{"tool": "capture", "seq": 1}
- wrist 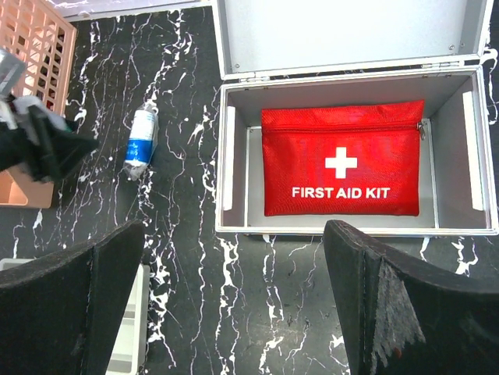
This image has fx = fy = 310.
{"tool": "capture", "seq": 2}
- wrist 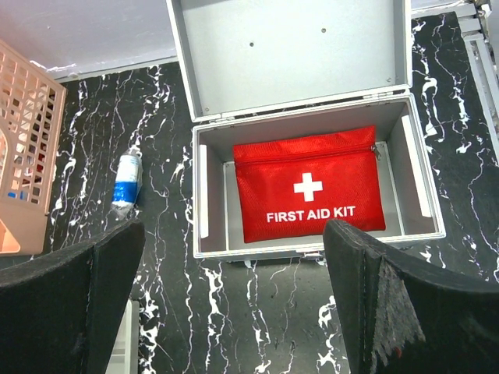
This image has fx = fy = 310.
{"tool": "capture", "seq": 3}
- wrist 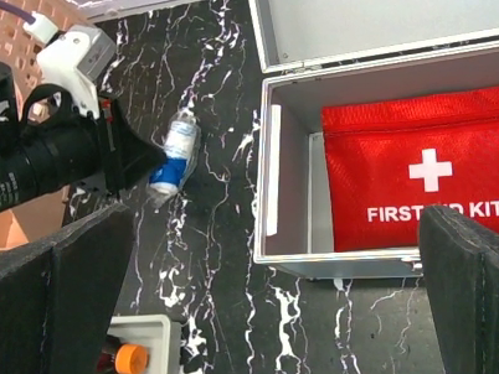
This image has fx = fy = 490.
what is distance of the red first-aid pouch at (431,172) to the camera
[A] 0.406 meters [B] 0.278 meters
[A]

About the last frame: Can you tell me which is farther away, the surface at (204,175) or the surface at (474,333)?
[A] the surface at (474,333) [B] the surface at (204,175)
[B]

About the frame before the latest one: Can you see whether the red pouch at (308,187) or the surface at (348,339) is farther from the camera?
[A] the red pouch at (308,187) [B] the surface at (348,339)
[A]

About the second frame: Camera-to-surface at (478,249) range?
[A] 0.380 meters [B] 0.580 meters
[A]

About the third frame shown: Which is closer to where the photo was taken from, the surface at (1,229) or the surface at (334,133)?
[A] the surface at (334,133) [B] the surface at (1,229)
[A]

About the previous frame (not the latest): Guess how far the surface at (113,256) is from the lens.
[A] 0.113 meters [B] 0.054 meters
[A]

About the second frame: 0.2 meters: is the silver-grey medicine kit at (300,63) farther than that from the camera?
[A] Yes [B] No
[A]

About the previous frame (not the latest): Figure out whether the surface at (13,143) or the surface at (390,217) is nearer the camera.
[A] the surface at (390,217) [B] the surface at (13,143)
[A]

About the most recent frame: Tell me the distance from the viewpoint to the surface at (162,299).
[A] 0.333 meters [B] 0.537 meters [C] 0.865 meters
[B]

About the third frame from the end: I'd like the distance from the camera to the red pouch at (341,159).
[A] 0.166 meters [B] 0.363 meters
[B]

